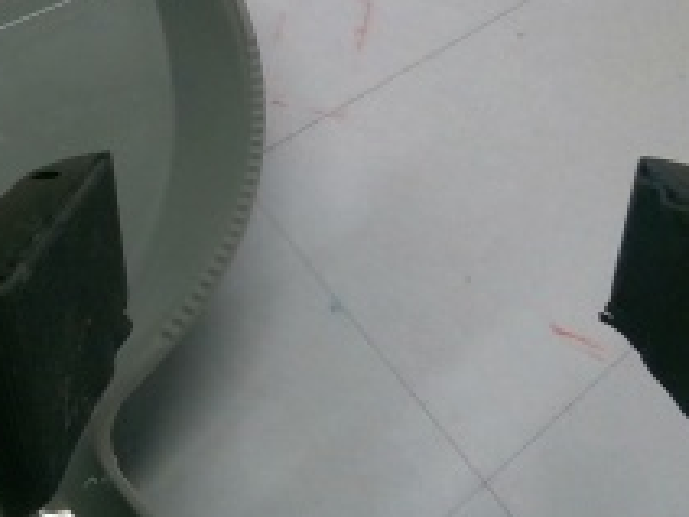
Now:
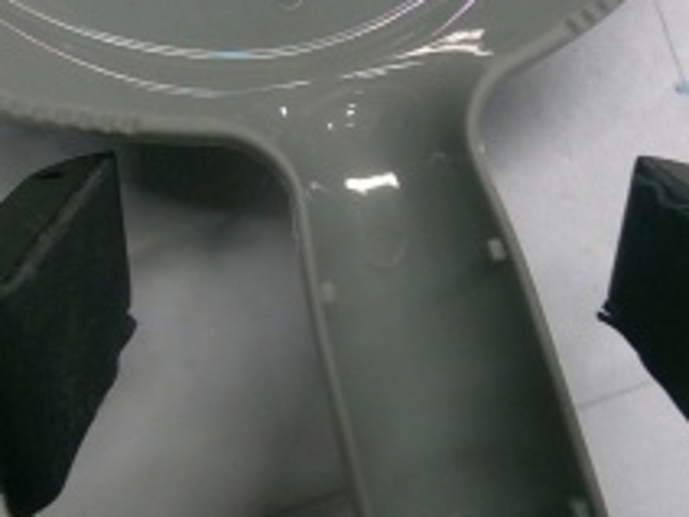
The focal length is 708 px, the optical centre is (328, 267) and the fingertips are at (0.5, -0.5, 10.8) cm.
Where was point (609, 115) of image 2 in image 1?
[283, 350]
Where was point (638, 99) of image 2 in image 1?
[303, 328]
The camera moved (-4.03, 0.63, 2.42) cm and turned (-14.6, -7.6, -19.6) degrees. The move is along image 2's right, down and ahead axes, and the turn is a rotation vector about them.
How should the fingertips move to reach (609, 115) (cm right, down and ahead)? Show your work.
Same point in image 1: (283, 350)
Lens distortion: small
Without the rotation = (283, 350) rotated by (14.6, 7.6, 19.6) degrees = (381, 168)
Disparity in x = 381 − 609 = -228 px
Pixels from centre = 381 − 328 = 53 px
Depth = (focal length × move right − pixels from centre × move ahead) / disparity = (708 × (-4.03) − 53 × 2.42) / (-228) = (-2853.24 − 128.26) / (-228) = -2981.5 / (-228) = 13.1 cm
Right of the camera = (x − centre x) × depth / focal length = (609 − 328) × 13.1 / 708 = 5.2 cm
Down from the camera = (y − centre y) × depth / focal length = (115 − 267) × 13.1 / 708 = -2.8 cm
Offset = (right, down, depth) − fingertips = (5.2, -2.8, 13.1) − (0.5, -0.5, 10.8) = (4.7, -2.3, 2.3) cm
Between the fingers? no
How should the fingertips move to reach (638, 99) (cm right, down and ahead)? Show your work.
Same point in image 1: (303, 328)
Lens distortion: small
Without the rotation = (303, 328) rotated by (14.6, 7.6, 19.6) degrees = (408, 154)
Disparity in x = 408 − 638 = -230 px
Pixels from centre = 408 − 328 = 80 px
Depth = (focal length × move right − pixels from centre × move ahead) / disparity = (708 × (-4.03) − 80 × 2.42) / (-230) = (-2853.24 − 193.6) / (-230) = -3046.84 / (-230) = 13.2 cm
Right of the camera = (x − centre x) × depth / focal length = (638 − 328) × 13.2 / 708 = 5.8 cm
Down from the camera = (y − centre y) × depth / focal length = (99 − 267) × 13.2 / 708 = -3.1 cm
Offset = (right, down, depth) − fingertips = (5.8, -3.1, 13.2) − (0.5, -0.5, 10.8) = (5.3, -2.6, 2.4) cm
Between the fingers? no
